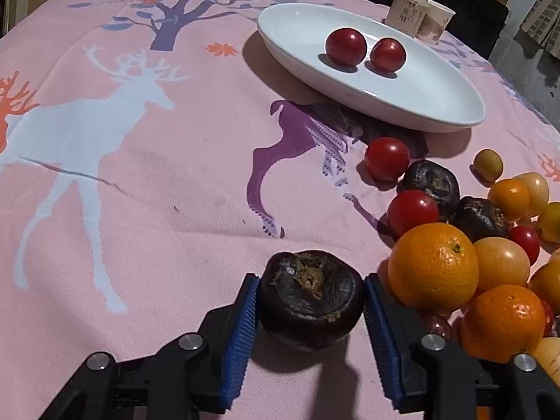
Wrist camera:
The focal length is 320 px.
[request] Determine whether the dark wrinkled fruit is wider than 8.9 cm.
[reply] nope
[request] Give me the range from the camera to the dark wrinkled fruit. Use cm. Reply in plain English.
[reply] The camera is 10.6 cm from the dark wrinkled fruit.
